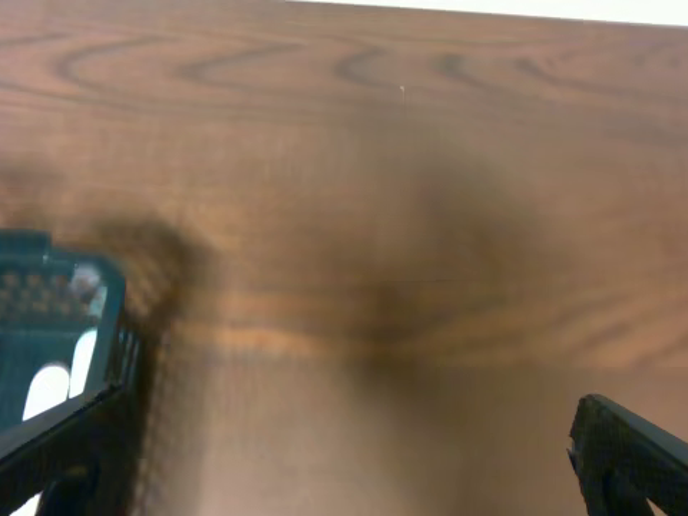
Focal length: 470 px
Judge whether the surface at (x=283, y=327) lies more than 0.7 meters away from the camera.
No
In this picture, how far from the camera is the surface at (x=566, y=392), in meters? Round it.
Approx. 0.29 meters
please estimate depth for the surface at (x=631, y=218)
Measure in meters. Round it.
Approx. 0.36 meters
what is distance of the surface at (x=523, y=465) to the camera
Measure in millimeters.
Approx. 275 millimeters
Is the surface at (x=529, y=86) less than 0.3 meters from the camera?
No
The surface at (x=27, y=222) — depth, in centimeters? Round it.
Approx. 33 centimeters
